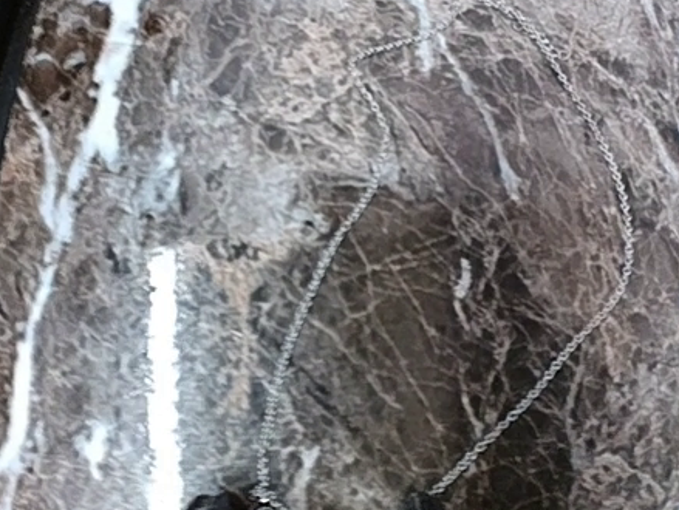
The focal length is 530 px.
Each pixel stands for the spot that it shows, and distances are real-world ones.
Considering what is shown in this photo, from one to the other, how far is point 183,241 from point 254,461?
0.05m

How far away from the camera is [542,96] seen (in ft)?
0.40

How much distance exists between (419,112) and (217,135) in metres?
0.05

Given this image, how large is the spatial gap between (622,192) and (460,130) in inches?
1.69

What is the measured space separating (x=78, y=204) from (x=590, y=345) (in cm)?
12.1

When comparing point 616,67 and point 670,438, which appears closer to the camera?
point 670,438

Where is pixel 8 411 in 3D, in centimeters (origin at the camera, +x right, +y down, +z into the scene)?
(-7.5, 3.6, 10.1)

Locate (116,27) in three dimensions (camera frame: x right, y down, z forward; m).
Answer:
(-0.060, -0.062, 0.127)

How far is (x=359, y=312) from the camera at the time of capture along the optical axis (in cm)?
10.8

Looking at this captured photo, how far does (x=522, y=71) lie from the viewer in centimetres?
12.4

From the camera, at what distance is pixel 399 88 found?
0.12m

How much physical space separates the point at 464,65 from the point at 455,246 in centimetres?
4.7

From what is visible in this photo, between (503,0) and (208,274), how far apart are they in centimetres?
10.6

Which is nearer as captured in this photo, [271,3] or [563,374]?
[563,374]

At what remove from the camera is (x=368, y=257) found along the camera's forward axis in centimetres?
11.1

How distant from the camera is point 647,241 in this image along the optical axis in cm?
11.3

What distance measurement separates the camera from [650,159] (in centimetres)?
11.9

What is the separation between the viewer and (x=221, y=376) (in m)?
0.10

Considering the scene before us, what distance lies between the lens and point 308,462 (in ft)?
0.33

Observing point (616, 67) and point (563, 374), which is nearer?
point (563, 374)

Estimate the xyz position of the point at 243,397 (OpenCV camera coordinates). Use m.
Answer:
(-0.019, 0.029, 0.104)
